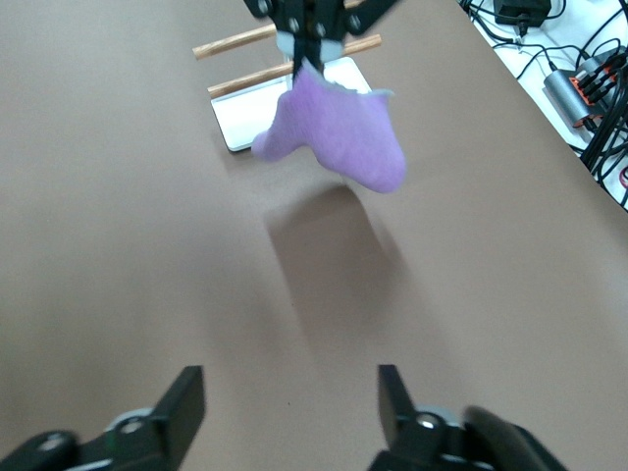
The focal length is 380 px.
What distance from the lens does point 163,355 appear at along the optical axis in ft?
1.481

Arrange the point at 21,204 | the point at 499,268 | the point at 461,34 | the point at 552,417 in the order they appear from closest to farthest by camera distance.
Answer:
the point at 552,417, the point at 499,268, the point at 21,204, the point at 461,34

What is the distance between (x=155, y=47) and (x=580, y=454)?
84.6 cm

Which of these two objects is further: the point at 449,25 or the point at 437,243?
the point at 449,25

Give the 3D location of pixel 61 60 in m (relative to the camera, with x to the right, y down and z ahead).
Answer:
(-0.444, -0.308, 0.654)

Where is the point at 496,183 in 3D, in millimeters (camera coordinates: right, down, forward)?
(260, -77, 546)

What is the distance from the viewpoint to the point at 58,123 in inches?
23.53

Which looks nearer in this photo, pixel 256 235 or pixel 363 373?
pixel 363 373

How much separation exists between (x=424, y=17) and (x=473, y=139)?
0.284 meters

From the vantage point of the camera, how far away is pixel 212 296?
480 mm

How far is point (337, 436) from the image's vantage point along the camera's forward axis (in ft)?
1.363

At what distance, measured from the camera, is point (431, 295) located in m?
0.480

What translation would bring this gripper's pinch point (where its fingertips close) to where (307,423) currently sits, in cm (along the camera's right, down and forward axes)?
(0.1, 14.8, 25.7)

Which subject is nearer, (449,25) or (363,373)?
(363,373)

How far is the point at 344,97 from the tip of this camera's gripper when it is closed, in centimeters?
27.0

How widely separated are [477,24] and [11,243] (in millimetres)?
842

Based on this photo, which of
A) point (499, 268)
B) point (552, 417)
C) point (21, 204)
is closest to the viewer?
point (552, 417)

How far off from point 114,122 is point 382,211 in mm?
442

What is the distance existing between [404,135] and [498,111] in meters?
0.164

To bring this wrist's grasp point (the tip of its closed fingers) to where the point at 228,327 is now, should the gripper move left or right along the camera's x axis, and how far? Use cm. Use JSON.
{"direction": "left", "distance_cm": 9.7}

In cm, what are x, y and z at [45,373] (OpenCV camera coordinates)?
(-32.0, 16.1, 44.5)

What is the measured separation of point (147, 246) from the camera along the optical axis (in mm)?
509

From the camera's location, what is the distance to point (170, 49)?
662mm

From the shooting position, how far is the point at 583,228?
20.36 inches

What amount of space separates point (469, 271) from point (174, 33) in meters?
0.641

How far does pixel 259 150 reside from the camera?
44.4 cm

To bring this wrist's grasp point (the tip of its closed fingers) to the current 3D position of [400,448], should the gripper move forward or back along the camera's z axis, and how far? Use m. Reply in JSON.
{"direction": "back", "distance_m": 0.070}
